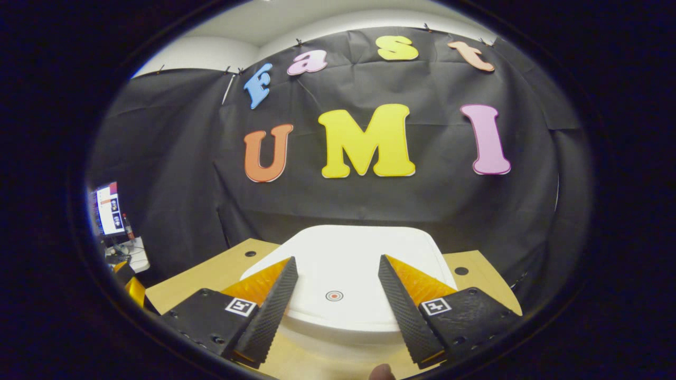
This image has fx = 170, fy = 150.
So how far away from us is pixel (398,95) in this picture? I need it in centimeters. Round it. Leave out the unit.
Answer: 51
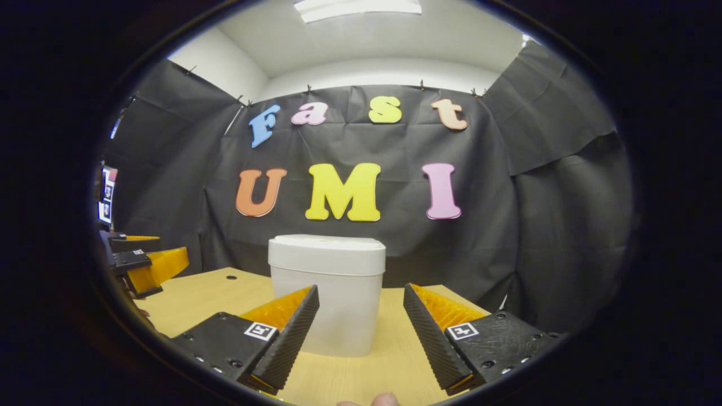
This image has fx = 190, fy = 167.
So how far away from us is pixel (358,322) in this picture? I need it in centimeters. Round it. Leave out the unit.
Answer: 25
